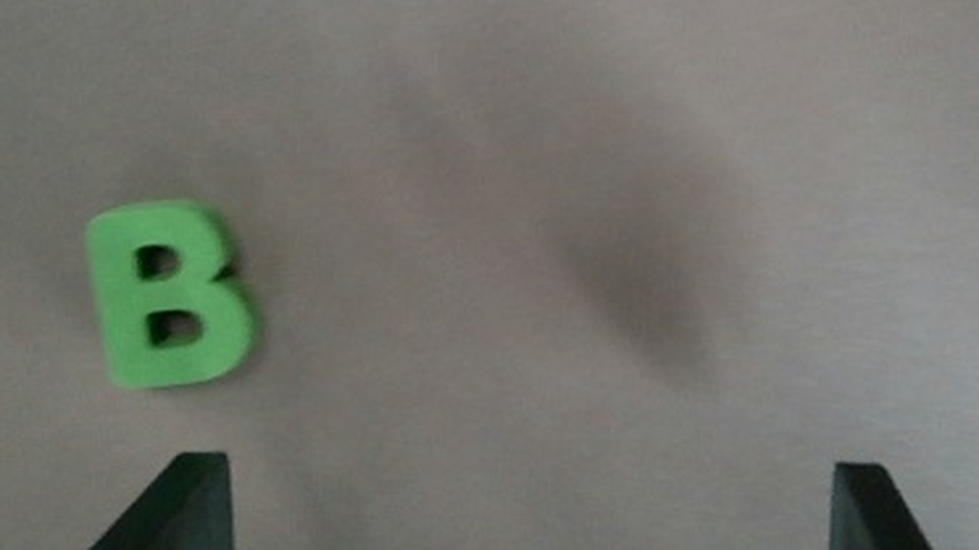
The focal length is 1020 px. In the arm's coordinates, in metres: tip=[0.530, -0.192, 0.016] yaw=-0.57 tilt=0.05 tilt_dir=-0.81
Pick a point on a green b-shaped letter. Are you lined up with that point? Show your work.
Green b-shaped letter: at (177, 317)
Going straight down, the gripper lands at: (535, 452)
Gap right in the image ≈ -0.061 m
Gap up in the image ≈ 0.029 m
Image right, in the arm's axes = (cos(yaw), sin(yaw)) = (cos(-0.57), sin(-0.57)) = (0.842, -0.540)
Image up, in the arm's axes = (-sin(yaw), cos(yaw)) = (0.540, 0.842)
Move = gap right × image right + gap up × image up = -0.061 × (0.842, -0.540) + 0.029 × (0.540, 0.842) = (-0.036, 0.057) m
Target = tip + move = (0.530, -0.192) + (-0.036, 0.057) = (0.494, -0.135) m
Length of the move = √((-0.036)² + 0.057²) = 0.067 m
Lined up (within 0.02 m)? 0.067 ≥ 0.02, so no
